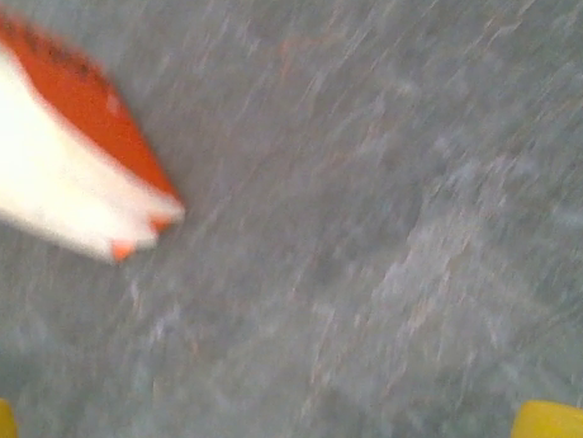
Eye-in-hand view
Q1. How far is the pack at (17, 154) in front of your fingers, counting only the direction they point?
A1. About 15.8 cm along the axis.

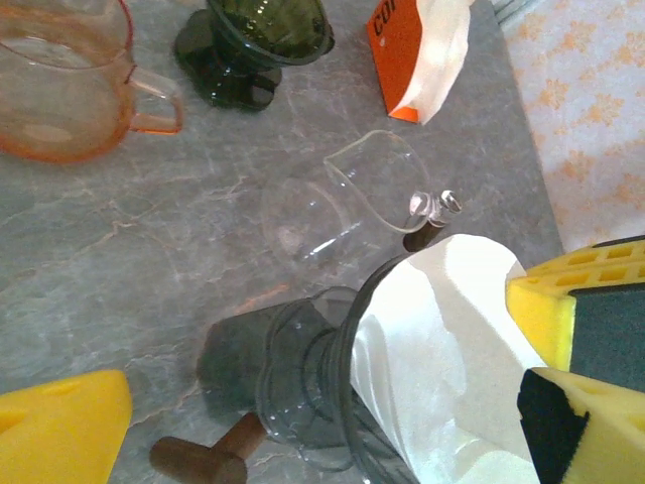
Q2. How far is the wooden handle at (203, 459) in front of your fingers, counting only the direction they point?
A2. About 5.5 cm along the axis.

